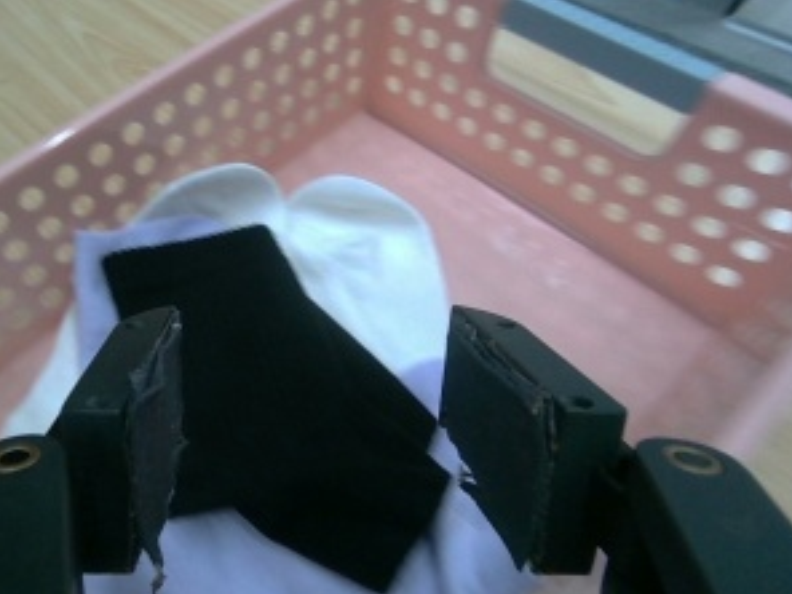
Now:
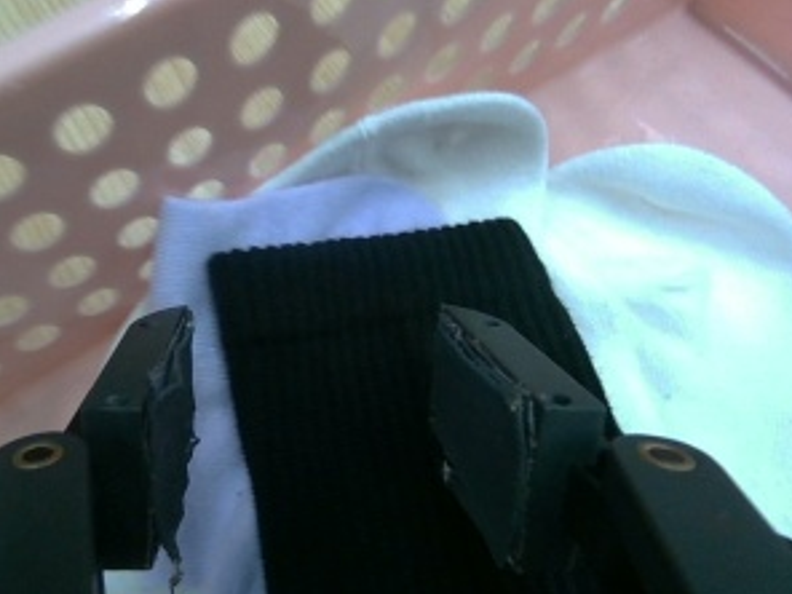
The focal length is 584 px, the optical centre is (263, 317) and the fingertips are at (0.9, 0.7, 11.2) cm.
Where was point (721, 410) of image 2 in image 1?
[389, 301]
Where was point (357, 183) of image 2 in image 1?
[180, 219]
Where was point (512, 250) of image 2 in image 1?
[270, 240]
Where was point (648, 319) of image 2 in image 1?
[347, 264]
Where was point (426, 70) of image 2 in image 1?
[201, 159]
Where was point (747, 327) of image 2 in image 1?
[400, 260]
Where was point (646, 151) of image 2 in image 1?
[327, 181]
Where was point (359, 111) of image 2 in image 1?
[167, 181]
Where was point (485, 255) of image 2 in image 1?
[256, 245]
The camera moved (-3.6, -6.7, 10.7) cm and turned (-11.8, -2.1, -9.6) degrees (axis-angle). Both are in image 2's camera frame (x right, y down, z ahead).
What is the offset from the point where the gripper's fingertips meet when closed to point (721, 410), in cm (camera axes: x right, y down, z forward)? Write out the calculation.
Match in image 1: (389, 301)
Lens distortion: small
Without the rotation = (389, 301) rotated by (11.8, 2.1, 9.6) degrees = (426, 202)
Parallax in x = 426 − 721 = -295 px
Pixels from centre = 426 − 263 = 163 px
Depth = (focal length × move right − pixels from centre × move ahead) / parallax = (584 × (-3.6) − 163 × 10.7) / (-295) = (-2102.4 − 1744.1) / (-295) = -3846.5 / (-295) = 13.0 cm
Right of the camera = (x − centre x) × depth / focal length = (721 − 263) × 13.0 / 584 = 10.2 cm
Down from the camera = (y − centre y) × depth / focal length = (410 − 317) × 13.0 / 584 = 2.1 cm
From the fingertips = (right, down, depth) − fingertips = (10.2, 2.1, 13.0) − (0.9, 0.7, 11.2) = (9.3, 1.4, 1.8) cm
Would closing now pinch that exact spot? no
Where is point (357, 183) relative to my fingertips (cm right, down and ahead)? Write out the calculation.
Match in image 1: (180, 219)
Lens distortion: small
Without the rotation = (180, 219) rotated by (11.8, 2.1, 9.6) degrees = (226, 79)
Parallax in x = 226 − 357 = -131 px
Pixels from centre = 226 − 263 = -37 px
Depth = (focal length × move right − pixels from centre × move ahead) / parallax = (584 × (-3.6) − (-37) × 10.7) / (-131) = (-2102.4 − (-395.9)) / (-131) = -1706.5 / (-131) = 13.0 cm
Right of the camera = (x − centre x) × depth / focal length = (357 − 263) × 13.0 / 584 = 2.1 cm
Down from the camera = (y − centre y) × depth / focal length = (183 − 317) × 13.0 / 584 = -3.0 cm
From the fingertips = (right, down, depth) − fingertips = (2.1, -3.0, 13.0) − (0.9, 0.7, 11.2) = (1.2, -3.7, 1.8) cm
Would closing now pinch that exact spot? no
